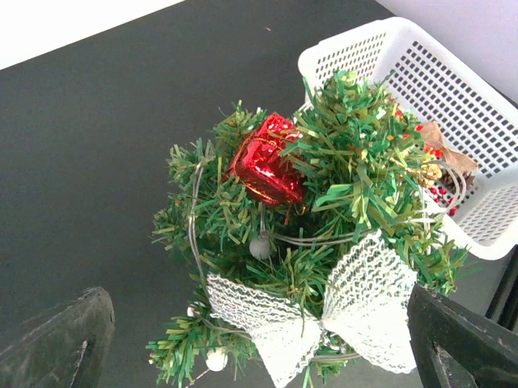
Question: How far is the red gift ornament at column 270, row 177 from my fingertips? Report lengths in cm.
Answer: 6.9 centimeters.

